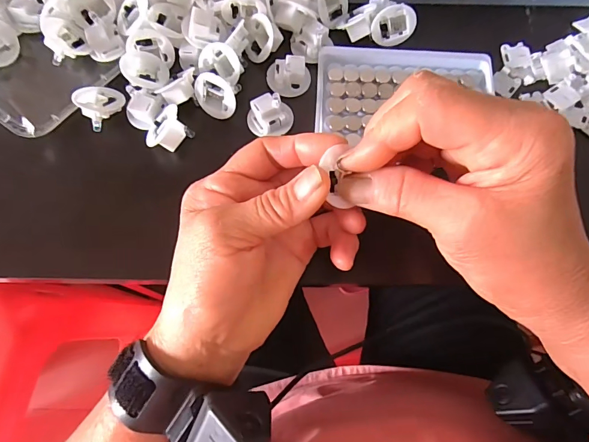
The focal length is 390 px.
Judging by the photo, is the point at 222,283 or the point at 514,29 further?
the point at 514,29

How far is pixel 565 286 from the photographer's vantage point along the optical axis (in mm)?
159

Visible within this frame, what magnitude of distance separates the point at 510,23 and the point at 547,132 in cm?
24.5

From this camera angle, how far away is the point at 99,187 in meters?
0.280

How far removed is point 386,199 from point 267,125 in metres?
0.125

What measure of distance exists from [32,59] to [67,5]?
0.183ft

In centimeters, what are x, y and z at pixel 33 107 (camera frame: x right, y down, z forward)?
(-18.4, -8.0, 27.4)

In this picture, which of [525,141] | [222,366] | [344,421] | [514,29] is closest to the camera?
[525,141]

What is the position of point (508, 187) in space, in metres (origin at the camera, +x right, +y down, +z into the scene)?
(0.083, -0.013, 0.150)

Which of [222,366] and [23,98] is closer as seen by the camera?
[222,366]

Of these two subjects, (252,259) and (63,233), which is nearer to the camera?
(252,259)

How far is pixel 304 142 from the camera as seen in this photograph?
209 millimetres

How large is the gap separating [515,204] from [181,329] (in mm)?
162

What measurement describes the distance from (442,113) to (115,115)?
23.5 centimetres

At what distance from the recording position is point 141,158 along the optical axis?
283 millimetres

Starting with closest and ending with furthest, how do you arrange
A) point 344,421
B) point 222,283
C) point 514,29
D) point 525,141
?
point 525,141 → point 222,283 → point 344,421 → point 514,29

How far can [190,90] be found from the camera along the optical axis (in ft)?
0.919

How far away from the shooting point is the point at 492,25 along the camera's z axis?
335 mm

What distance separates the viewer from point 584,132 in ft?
0.916

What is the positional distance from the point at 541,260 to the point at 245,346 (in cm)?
14.8

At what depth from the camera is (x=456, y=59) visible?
0.297 meters

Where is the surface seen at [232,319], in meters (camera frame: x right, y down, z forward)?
(-0.032, 0.050, 0.197)

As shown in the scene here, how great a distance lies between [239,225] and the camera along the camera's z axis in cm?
18.9
